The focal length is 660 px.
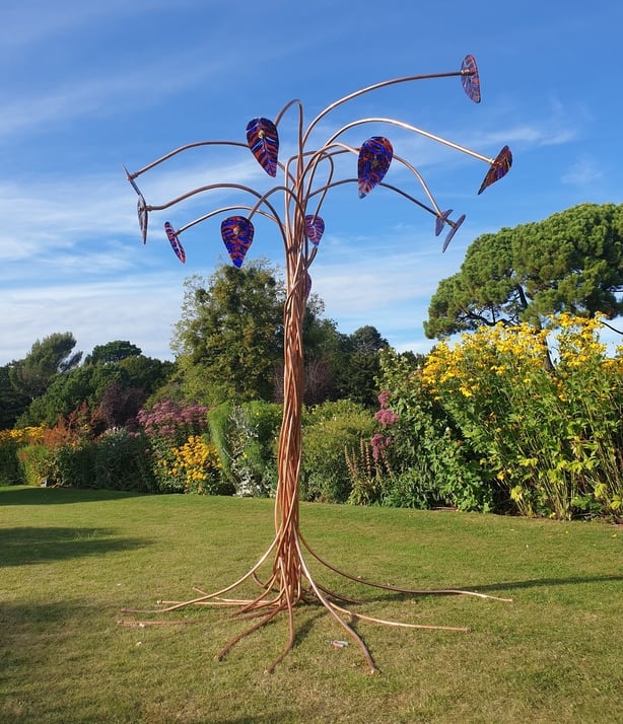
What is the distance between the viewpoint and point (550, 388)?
652 centimetres

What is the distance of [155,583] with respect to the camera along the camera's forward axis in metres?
4.57

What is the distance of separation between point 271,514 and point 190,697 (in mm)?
5447

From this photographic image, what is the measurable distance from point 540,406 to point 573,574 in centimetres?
247

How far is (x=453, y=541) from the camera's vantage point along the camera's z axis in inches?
229

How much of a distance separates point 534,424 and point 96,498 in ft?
24.9

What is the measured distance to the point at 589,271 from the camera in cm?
2216

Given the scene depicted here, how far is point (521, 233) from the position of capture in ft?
78.8

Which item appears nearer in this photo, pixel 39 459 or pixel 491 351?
pixel 491 351

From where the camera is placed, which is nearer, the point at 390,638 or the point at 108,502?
the point at 390,638

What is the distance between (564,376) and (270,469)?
16.4ft

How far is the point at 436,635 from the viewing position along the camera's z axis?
10.7 ft

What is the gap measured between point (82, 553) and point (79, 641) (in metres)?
2.68

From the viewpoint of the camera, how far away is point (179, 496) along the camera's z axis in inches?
421

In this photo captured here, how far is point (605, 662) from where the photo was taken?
2861 mm

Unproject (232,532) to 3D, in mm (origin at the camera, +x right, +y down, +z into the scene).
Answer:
(-809, 1760, 6773)

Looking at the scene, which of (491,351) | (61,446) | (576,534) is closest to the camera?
(576,534)

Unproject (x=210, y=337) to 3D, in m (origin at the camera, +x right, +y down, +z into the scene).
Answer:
(-3.47, -0.85, 22.62)

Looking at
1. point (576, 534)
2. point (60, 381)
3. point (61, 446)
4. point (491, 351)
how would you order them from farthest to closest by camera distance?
1. point (60, 381)
2. point (61, 446)
3. point (491, 351)
4. point (576, 534)

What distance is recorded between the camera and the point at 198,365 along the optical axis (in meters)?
22.7

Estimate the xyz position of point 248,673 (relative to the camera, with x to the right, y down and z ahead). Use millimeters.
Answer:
(-278, 1368, 2887)

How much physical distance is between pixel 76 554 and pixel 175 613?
244 cm

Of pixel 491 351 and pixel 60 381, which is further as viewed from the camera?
pixel 60 381
